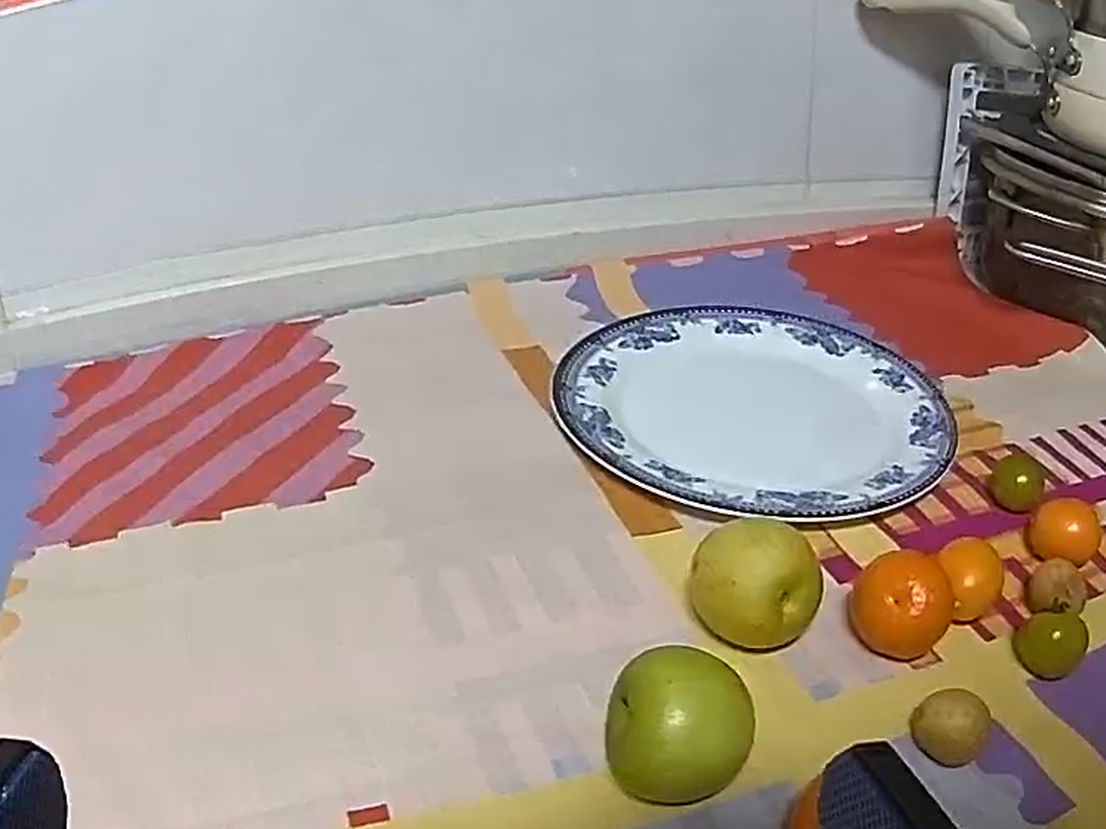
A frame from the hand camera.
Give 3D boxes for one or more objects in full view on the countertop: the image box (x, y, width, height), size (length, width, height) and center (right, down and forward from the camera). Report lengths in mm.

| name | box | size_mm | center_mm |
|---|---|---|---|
| green apple | [605, 645, 150, 159] | [45, 34, 44] | [41, 102, 270] |

